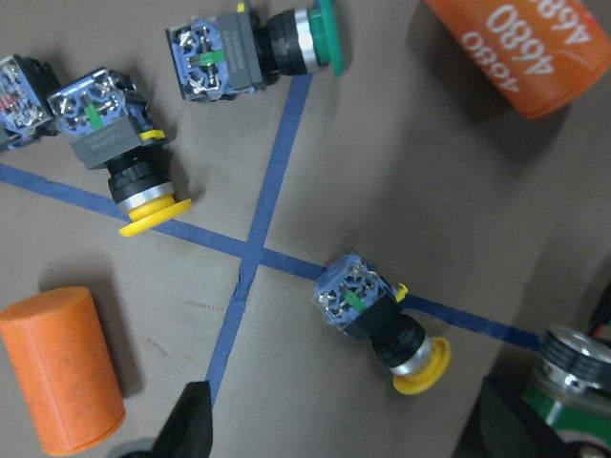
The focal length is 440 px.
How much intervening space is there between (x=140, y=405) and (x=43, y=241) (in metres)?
0.117

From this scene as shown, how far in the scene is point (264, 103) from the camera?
23.5 cm

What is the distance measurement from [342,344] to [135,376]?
0.428ft

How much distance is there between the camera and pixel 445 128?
236 millimetres

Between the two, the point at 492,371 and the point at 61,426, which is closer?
the point at 61,426

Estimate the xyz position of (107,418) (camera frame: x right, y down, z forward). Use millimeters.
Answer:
(-112, 104, 246)

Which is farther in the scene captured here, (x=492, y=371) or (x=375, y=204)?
(x=492, y=371)

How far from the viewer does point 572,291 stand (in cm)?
25.5

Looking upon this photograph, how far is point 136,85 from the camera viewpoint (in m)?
0.235

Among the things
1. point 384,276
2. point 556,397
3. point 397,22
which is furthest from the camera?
point 384,276

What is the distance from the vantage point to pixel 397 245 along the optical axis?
0.252 meters

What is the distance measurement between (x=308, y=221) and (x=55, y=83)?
15.1 centimetres

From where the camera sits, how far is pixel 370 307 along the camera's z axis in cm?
23.0

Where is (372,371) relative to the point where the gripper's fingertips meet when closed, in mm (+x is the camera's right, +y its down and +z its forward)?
(27, 29, 111)

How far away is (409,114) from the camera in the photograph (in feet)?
0.770

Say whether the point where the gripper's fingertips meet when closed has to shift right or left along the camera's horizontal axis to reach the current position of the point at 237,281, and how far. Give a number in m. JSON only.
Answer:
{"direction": "left", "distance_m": 0.054}

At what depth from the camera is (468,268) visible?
254 millimetres

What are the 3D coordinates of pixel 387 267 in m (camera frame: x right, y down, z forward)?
(0.046, 0.021, 0.255)

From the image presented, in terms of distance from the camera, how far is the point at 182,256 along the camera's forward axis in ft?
0.841

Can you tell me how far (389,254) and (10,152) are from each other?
0.219 metres

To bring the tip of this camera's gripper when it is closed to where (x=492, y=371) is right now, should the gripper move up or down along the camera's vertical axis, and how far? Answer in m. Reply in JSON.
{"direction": "down", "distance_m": 0.028}

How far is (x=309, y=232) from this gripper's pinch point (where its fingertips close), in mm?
108

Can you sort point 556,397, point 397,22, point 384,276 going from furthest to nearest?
point 384,276, point 397,22, point 556,397

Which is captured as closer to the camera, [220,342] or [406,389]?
[406,389]

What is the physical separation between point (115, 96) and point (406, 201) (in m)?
0.157

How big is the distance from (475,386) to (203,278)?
17.7 centimetres

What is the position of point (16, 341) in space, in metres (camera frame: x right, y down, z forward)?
(-0.147, 0.056, 0.223)
